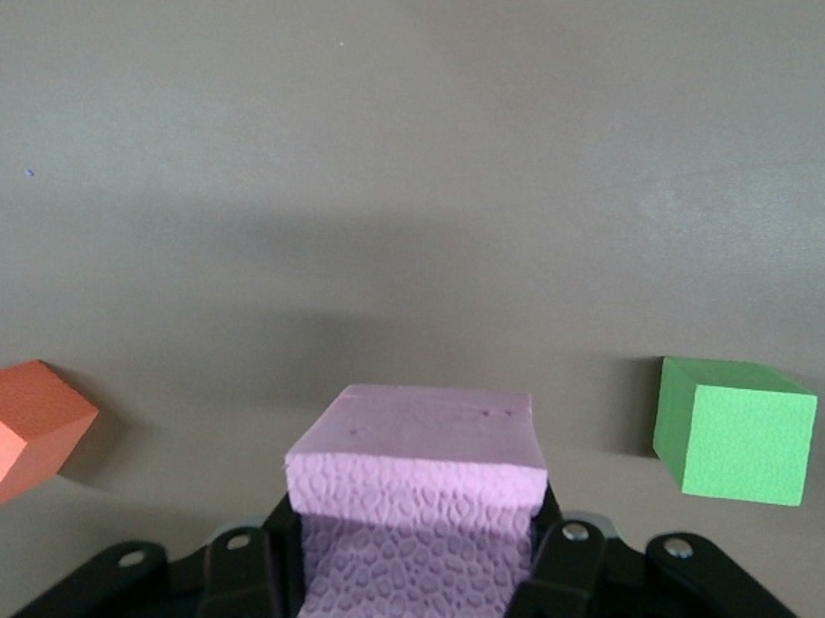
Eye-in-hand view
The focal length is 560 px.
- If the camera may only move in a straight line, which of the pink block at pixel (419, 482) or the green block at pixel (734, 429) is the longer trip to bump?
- the green block
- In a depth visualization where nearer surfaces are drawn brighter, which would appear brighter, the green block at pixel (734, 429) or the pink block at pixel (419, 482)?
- the pink block
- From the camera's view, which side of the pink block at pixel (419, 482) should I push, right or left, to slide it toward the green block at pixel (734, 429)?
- left
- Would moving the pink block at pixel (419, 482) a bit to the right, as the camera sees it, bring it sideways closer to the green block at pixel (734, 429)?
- yes
